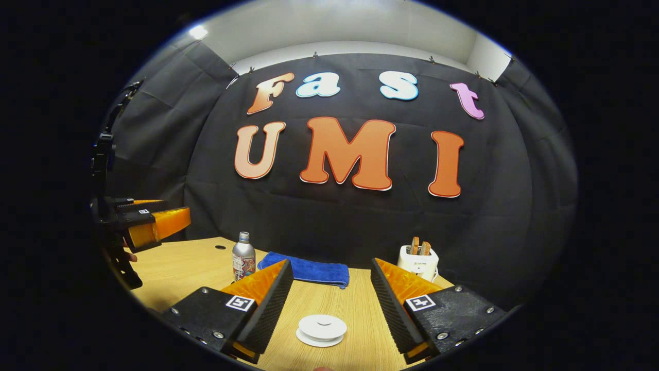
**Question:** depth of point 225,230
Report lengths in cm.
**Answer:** 72.4 cm

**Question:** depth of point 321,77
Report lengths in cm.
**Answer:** 68.3 cm

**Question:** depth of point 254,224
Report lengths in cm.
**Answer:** 68.5 cm

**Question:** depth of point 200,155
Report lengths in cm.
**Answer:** 78.9 cm

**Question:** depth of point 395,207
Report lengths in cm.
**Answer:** 57.1 cm

